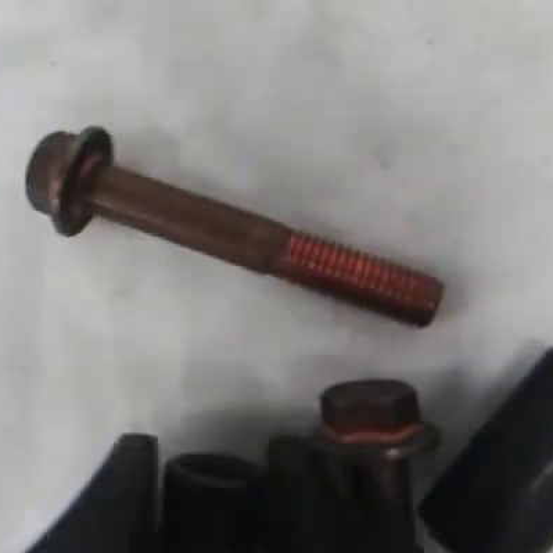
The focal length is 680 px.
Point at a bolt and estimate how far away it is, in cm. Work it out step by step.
Pixel: (74, 179)
Opposite edges: (31, 158), (352, 303)
Size in the image = sqrt((352 - 31)^2 + (303 - 158)^2) = 352 px
Real size: about 6.2 cm
Distance from the camera = focal length * real size / size in the image = 680 * 6.2 / 352 = 12.0 cm
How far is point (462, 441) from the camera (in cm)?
11.8
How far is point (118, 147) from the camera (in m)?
0.133
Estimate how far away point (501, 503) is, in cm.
10.1
